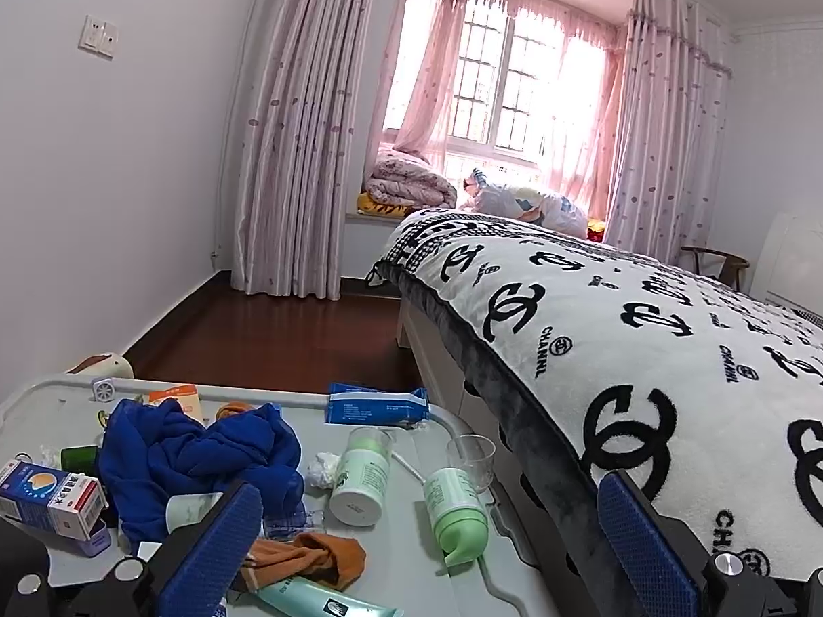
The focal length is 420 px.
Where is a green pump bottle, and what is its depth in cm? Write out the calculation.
Location: (457, 504)
Opposite edges: (430, 523), (485, 507)
Size in pixels = sqrt((485 - 430)^2 + (523 - 507)^2) = 57 px
Real size: about 4.6 cm
Distance = focal length * real size / size in pixels = 420 * 4.6 / 57 = 33.9 cm
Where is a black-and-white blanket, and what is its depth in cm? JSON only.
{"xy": [696, 370], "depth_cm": 31.2}
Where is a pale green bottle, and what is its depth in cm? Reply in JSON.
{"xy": [362, 478], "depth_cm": 34.1}
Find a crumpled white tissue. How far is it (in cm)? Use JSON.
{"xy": [325, 470], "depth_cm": 37.4}
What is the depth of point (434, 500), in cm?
34.4
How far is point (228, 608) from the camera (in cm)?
23.7
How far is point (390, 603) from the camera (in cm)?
27.3
